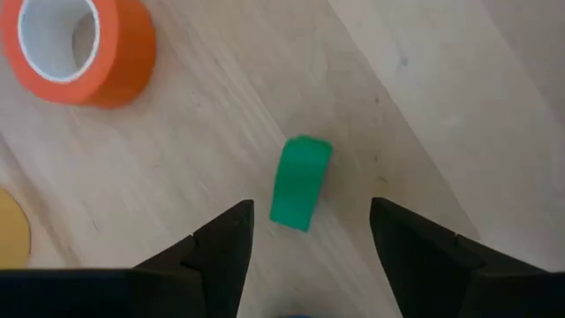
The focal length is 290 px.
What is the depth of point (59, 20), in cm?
13.5
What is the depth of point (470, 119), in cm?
11.4
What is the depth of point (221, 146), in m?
0.136
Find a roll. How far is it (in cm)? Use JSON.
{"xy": [104, 83], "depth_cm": 12.2}
